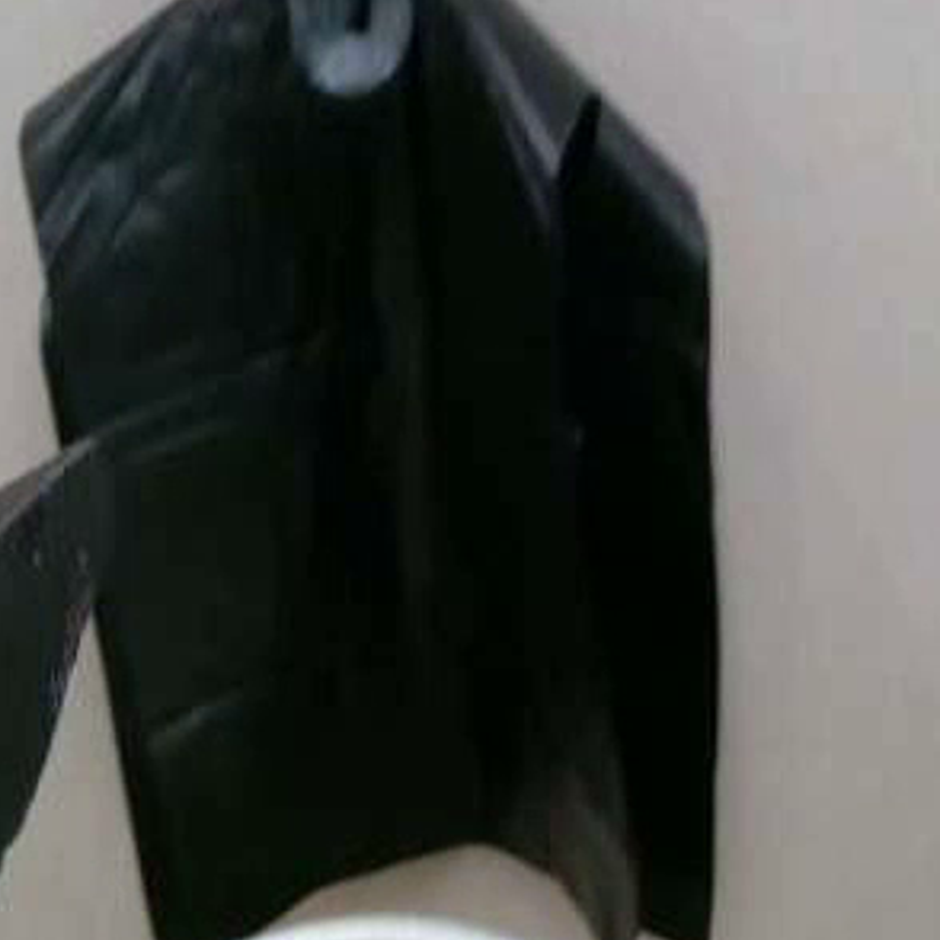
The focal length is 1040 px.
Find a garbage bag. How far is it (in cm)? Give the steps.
Pixel: (378, 282)
Endpoints: (49, 383), (708, 313)
Apparent size = √((708 - 49)² + (383 - 313)²) = 663 px
Real size ≈ 27.8 cm
Depth = focal length × real size / apparent size = 1040 × 27.8 / 663 = 43.6 cm
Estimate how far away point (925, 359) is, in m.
0.47
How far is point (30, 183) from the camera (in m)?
0.42
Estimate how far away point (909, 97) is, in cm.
44.0
